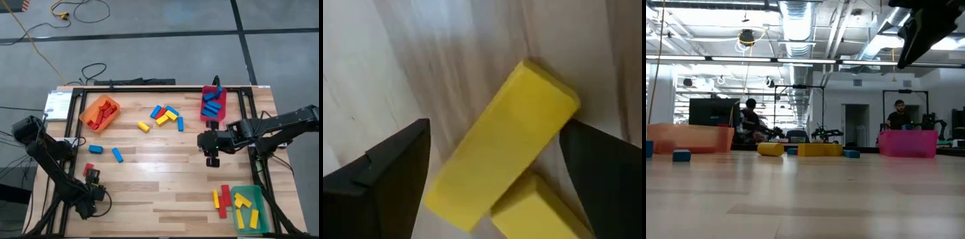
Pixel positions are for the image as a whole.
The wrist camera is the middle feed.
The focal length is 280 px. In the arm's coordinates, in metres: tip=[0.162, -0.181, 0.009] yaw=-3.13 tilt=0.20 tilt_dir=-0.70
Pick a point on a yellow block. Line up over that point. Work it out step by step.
Yellow block: at (505, 139)
Spot straight below the gripper: (494, 134)
Gap right in the picture ≈ 0.004 m
Gap up in the picture ≈ -0.001 m
Picture right, in the arm's axes = (cos(yaw), sin(yaw)) = (cos(-3.13), sin(-3.13)) = (-1.000, -0.012)
Picture up, in the arm's axes = (-sin(yaw), cos(yaw)) = (0.012, -1.000)
Move = gap right · picture right + gap up · picture up = 0.004 · (-1.000, -0.012) + (-0.001) · (0.012, -1.000) = (-0.004, 0.001) m
New position = tip + move = (0.162, -0.181) + (-0.004, 0.001) = (0.158, -0.180) m
Length of the move = √((-0.004)² + 0.001²) = 0.004 m
Already lined up (within 0.02 m)? 0.004 < 0.02, so yes
